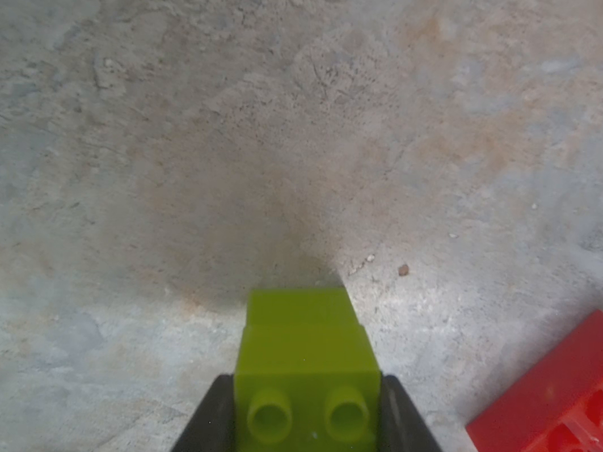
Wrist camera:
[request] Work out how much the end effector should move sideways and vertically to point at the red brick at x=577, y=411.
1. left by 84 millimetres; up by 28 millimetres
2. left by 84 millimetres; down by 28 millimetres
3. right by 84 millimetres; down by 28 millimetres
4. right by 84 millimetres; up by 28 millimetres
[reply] 3.
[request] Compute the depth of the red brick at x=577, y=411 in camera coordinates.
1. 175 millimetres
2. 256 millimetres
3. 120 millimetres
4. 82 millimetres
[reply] 3.
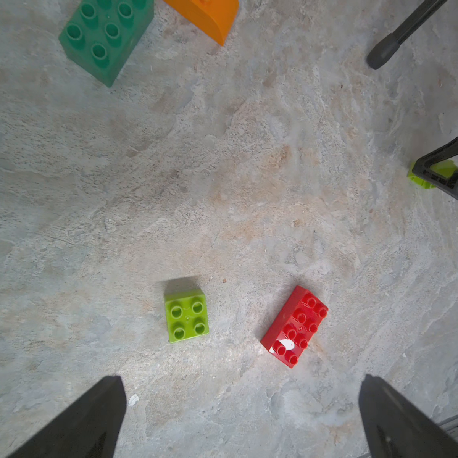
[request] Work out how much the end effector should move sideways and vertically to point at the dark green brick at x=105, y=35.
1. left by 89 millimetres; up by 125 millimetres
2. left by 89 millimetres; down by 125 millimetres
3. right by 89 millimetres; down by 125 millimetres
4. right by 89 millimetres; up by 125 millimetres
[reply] 1.
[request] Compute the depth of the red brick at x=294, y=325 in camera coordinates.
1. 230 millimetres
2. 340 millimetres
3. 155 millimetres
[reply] 1.
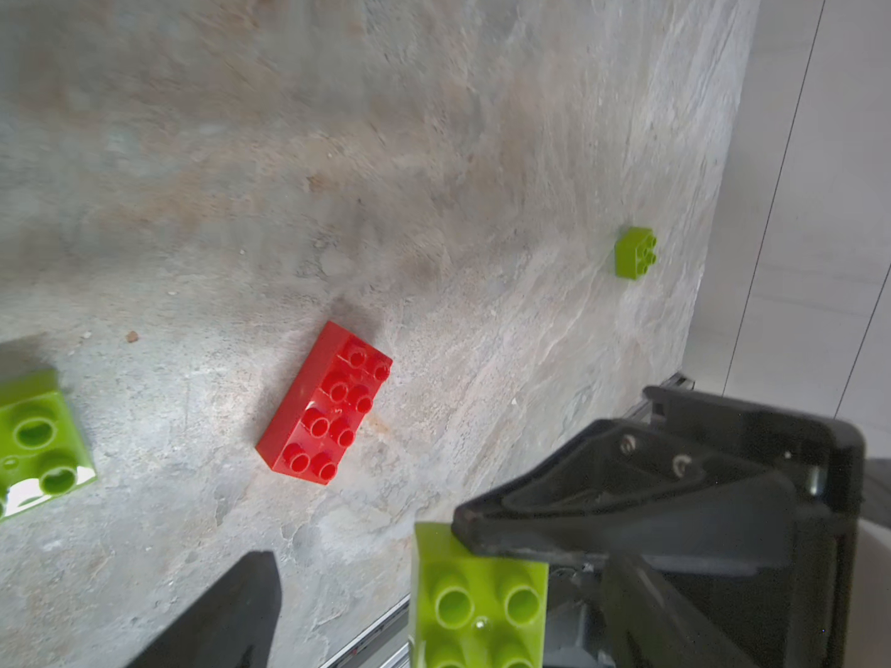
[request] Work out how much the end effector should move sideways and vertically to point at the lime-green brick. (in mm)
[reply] right by 8 millimetres; down by 15 millimetres
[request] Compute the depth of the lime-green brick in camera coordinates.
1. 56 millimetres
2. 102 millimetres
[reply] 2.
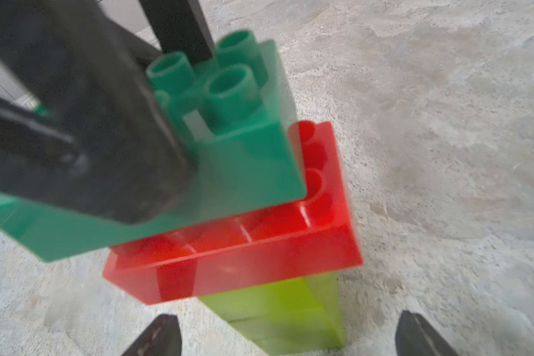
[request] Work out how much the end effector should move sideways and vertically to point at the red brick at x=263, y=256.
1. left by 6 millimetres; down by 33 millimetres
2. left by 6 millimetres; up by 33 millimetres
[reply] 2.
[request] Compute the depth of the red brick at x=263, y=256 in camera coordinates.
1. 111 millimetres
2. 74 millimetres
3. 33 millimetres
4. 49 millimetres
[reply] 2.
